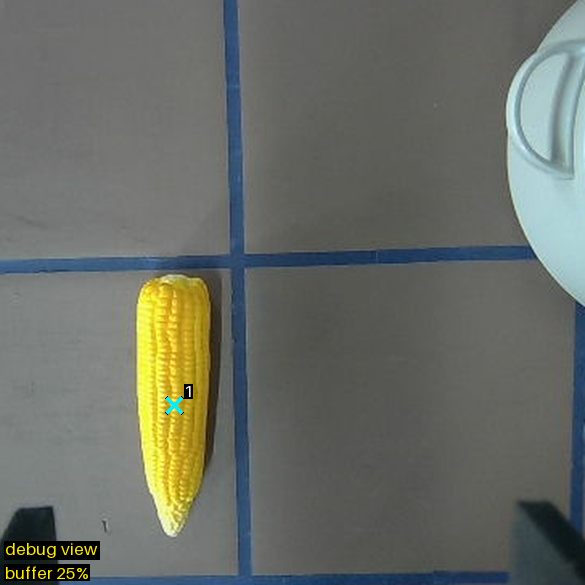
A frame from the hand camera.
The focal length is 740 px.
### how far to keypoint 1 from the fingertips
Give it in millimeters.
339 millimetres

